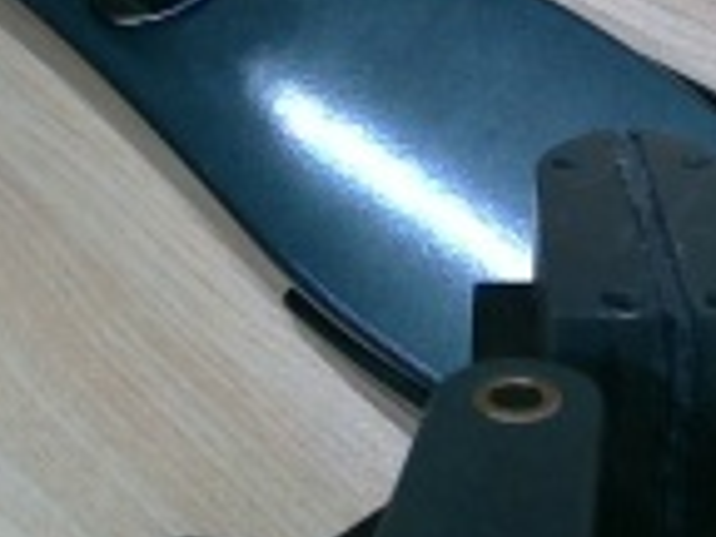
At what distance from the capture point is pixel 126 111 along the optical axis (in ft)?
0.54

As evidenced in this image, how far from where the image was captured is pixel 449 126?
0.12 metres

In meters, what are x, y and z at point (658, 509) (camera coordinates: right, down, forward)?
(0.021, 0.017, 0.075)

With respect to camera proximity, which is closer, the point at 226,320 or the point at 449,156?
the point at 449,156

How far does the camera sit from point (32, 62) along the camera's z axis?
175mm

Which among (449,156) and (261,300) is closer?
(449,156)

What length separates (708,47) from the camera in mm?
137

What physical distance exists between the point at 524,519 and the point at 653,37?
98 mm

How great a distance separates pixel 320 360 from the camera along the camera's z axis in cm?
13.8

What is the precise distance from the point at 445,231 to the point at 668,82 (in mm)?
30

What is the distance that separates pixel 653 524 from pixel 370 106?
7.5cm

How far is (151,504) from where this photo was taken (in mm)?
137

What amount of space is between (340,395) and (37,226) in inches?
2.14

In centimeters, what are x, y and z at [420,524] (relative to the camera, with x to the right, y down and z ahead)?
(0.4, 1.3, 5.9)

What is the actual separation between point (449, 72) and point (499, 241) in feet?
0.10

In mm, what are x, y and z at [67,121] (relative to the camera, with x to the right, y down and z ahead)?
(-42, -22, 167)

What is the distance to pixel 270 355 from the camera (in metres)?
0.14

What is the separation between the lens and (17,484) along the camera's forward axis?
0.14 meters

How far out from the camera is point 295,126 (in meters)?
0.14

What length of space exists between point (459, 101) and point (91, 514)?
2.62 inches

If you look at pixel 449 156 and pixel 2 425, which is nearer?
pixel 449 156
